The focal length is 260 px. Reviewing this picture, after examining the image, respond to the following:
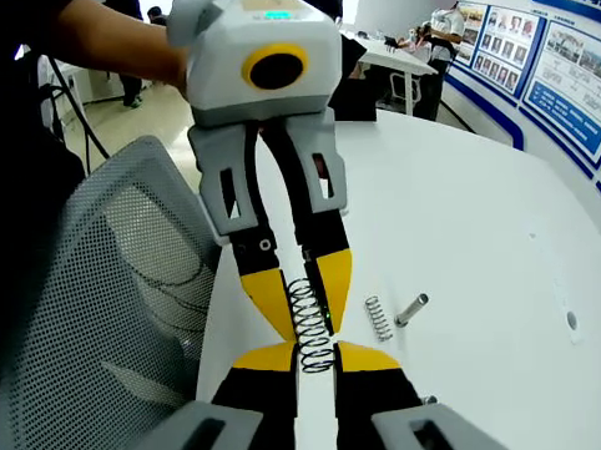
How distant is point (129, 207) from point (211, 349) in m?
0.162

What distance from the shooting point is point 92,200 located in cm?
17.9

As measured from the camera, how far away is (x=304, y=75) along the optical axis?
0.104 m

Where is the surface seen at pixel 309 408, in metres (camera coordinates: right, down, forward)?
(0.006, 0.173, 0.204)

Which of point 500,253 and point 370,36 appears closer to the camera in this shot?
point 500,253

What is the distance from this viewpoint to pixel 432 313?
0.283 metres

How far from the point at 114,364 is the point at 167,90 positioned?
11.946ft

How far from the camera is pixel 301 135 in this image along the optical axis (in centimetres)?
14.1

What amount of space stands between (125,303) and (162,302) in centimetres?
5.0

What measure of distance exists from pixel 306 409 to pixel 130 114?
3.208 meters

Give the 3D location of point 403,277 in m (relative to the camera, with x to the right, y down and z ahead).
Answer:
(0.133, 0.069, 0.318)

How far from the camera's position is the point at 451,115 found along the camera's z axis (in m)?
3.242

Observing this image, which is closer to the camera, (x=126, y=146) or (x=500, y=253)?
(x=126, y=146)

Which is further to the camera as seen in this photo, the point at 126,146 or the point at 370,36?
the point at 370,36

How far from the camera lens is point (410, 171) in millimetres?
495

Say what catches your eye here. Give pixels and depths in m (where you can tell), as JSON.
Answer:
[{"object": "pin", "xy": [410, 309], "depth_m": 0.247}, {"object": "mesh chair", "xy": [114, 272]}, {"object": "loose spring", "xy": [379, 318], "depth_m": 0.271}]

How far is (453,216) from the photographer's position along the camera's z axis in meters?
0.414

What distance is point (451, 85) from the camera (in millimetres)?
3185
